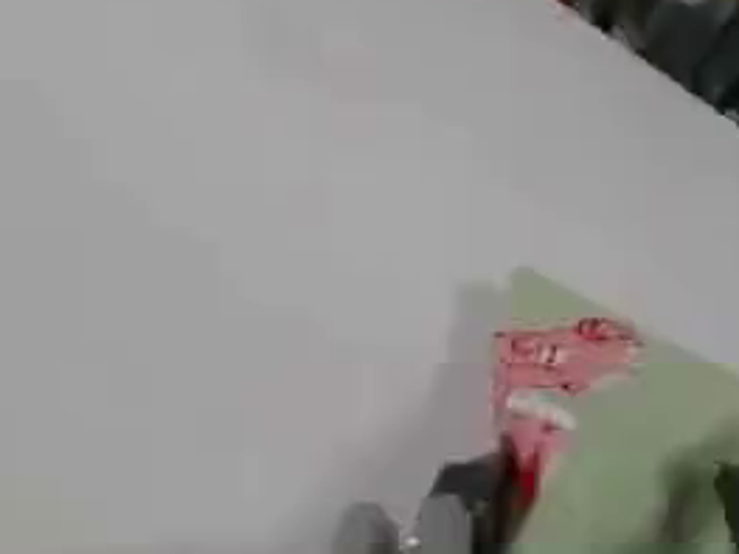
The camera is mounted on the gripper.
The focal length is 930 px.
| sensor-to-spot at (442, 420) distance | 24.2cm |
| the spot at (330, 400) z distance from camera | 22.9cm |
| measured distance the spot at (644, 54) to the spot at (355, 479) | 117.5cm |
| the spot at (355, 479) range from camera | 21.5cm |
